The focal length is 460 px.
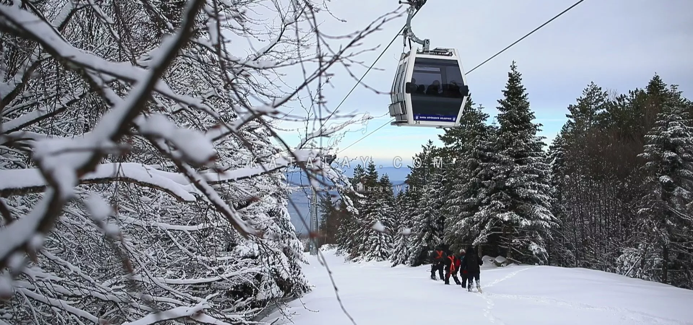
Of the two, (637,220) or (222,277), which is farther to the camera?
(637,220)

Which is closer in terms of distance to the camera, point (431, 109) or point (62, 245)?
point (62, 245)

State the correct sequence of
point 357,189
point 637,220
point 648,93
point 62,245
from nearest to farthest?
point 357,189, point 62,245, point 637,220, point 648,93

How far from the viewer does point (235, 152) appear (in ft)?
14.6

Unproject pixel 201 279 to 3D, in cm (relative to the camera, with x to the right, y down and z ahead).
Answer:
(-125, 101, 400)

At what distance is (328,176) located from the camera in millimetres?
2611

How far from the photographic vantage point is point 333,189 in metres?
2.48

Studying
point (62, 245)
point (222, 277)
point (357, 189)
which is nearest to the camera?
point (357, 189)

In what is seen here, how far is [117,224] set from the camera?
315 centimetres

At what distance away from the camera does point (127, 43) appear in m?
2.90

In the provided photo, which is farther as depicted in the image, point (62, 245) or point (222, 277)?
point (222, 277)

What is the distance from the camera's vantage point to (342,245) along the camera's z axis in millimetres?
55969

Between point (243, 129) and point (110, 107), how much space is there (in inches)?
42.1

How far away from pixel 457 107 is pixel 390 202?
1287 inches

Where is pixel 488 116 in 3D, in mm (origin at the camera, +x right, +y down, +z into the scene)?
(10365, -3385, 33719)

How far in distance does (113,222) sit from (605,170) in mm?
35198

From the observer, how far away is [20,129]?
108 inches

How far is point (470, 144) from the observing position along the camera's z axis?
26.6m

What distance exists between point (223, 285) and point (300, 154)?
4137 millimetres

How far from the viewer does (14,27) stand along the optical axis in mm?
1384

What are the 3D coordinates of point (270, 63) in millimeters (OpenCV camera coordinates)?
(-535, -698, 3268)

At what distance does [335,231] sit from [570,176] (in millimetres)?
36731

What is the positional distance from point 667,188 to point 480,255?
9.63m
